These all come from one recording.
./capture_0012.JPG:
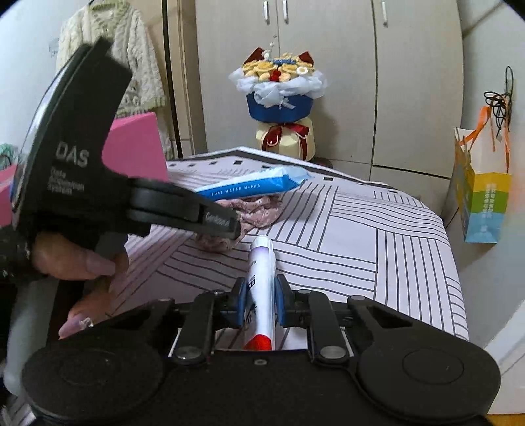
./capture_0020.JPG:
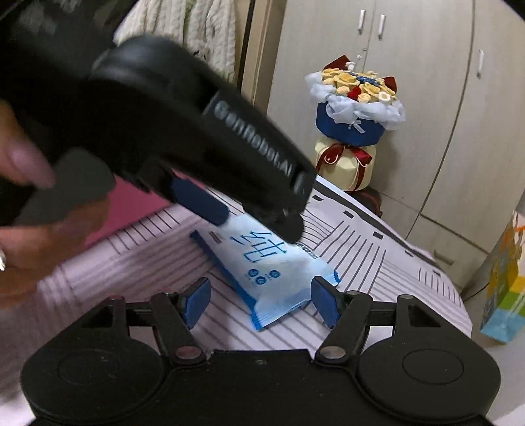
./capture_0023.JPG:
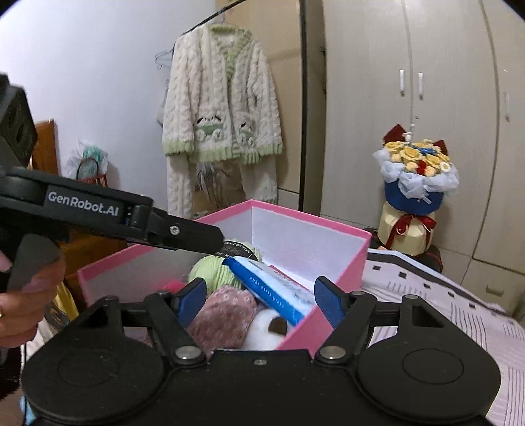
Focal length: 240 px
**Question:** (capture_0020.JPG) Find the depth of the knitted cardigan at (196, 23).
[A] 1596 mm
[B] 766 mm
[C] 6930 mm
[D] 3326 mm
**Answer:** [B] 766 mm

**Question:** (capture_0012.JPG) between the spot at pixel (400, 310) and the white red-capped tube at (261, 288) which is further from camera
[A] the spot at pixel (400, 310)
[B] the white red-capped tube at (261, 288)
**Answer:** [A] the spot at pixel (400, 310)

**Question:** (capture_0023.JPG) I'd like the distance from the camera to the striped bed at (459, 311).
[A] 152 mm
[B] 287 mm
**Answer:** [B] 287 mm

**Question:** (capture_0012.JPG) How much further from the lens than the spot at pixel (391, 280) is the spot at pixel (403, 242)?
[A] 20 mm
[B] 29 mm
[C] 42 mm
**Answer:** [C] 42 mm

